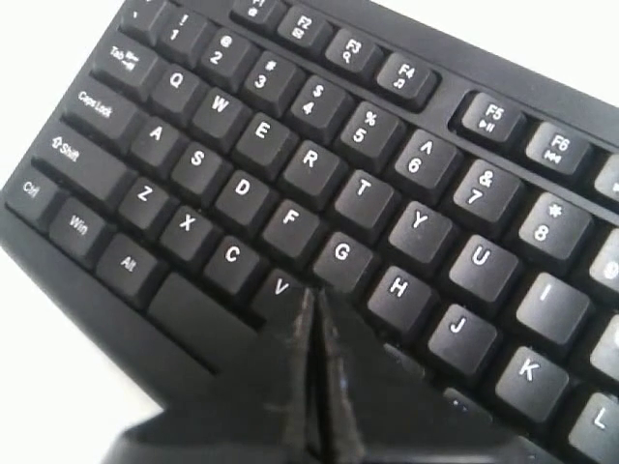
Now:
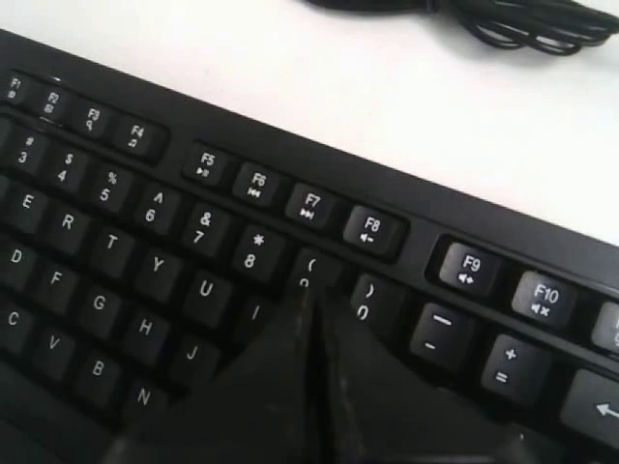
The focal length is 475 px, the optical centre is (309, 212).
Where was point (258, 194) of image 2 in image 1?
[558, 160]
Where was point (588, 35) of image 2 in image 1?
out of view
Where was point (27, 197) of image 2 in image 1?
[262, 126]
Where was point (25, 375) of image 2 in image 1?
[240, 317]
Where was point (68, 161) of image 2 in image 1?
[316, 94]
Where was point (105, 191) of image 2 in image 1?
[360, 132]
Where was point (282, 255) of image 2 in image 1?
[586, 233]
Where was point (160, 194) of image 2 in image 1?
[428, 144]
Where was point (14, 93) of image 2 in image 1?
[256, 12]
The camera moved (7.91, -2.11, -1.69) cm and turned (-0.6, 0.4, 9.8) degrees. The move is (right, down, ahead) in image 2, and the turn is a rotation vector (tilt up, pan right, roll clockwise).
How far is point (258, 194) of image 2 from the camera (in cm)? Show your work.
In image 1: (558, 160)
Lens distortion: small
Without the rotation = (558, 160) rotated by (0.6, -0.4, -9.8) degrees = (541, 114)
Parallax in x = 541 - 258 = 283 px
Pixels from centre = 541 - 309 = 232 px
Depth = (focal length * move right - pixels from centre * move ahead) / parallax = (475 * 7.91 - 232 * (-1.69)) / 283 = (3757.25 - (-392.08)) / 283 = 4149.33 / 283 = 14.7 cm
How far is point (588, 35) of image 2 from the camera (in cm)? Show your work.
In image 1: out of view, so can't triangulate
Depth by eye ≈ 14.6 cm
